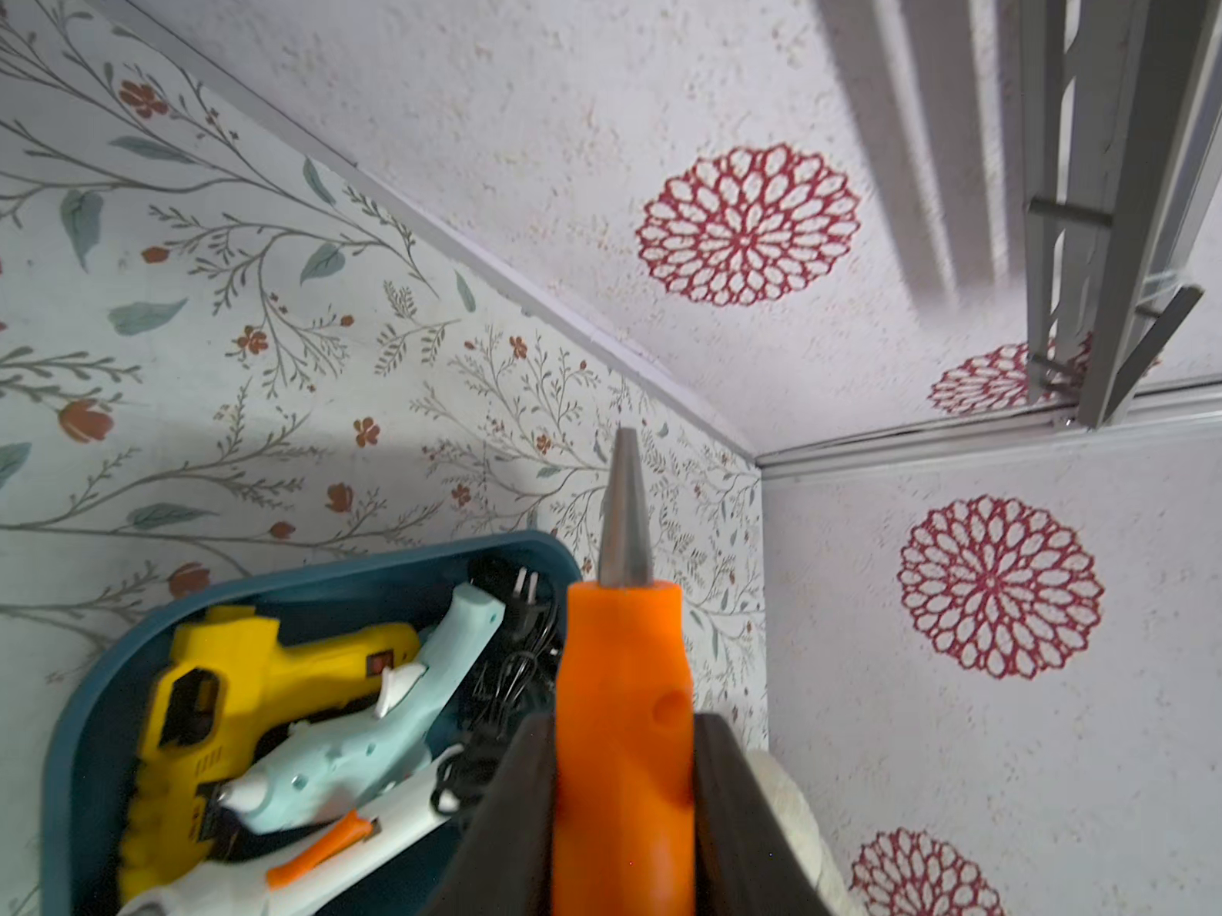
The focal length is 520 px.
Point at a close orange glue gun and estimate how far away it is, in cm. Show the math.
Location: (621, 711)
Opposite edges: (559, 672), (691, 672)
Size in pixels = 691 − 559 = 132 px
True size ≈ 2.1 cm
Depth = focal length × true size ÷ size in pixels = 520 × 2.1 ÷ 132 = 8.3 cm
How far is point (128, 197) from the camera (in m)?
0.23
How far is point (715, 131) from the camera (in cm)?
31.9
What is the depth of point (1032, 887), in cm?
55.7
